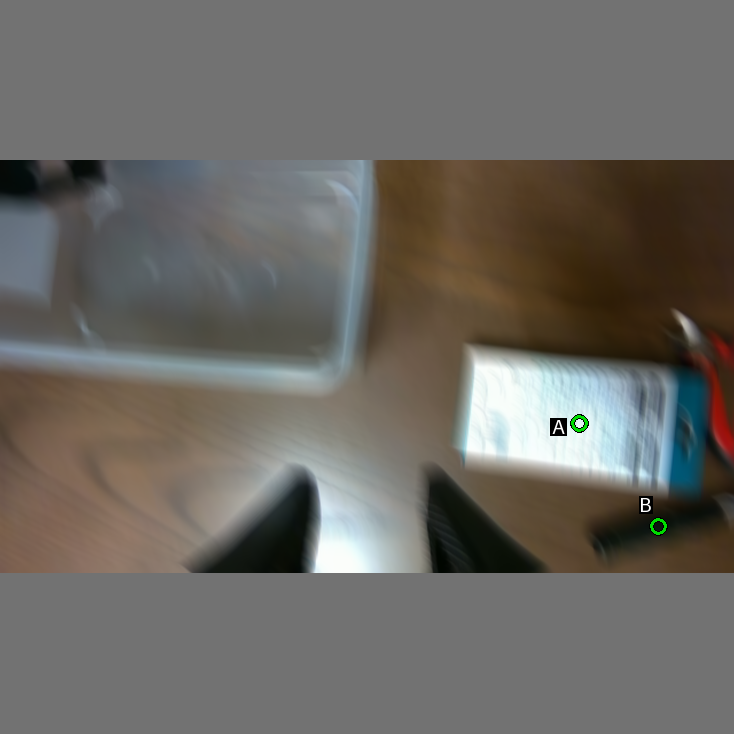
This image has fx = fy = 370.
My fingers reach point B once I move 19.9 cm to the right, 13.1 cm down and 11.1 cm forward.
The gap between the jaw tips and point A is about 21.4 cm.
